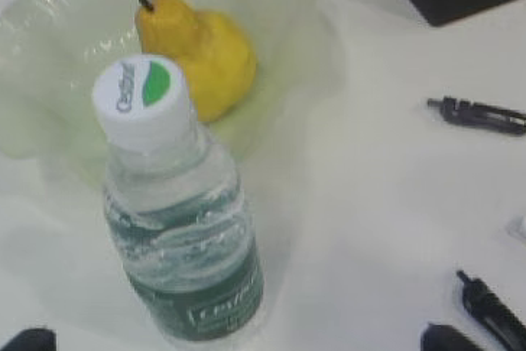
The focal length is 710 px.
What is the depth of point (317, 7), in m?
0.43
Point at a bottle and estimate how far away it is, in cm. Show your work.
Position in the image: (178, 217)
Edge pixels: (105, 217), (239, 179)
Size in pixels = sqrt((239 - 105)**2 + (217 - 179)**2) = 139 px
Physical size ~ 5.4 cm
Depth = focal length * physical size / size in pixels = 710 * 5.4 / 139 = 27.6 cm
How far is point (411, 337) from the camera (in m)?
0.36
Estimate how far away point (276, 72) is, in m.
0.44
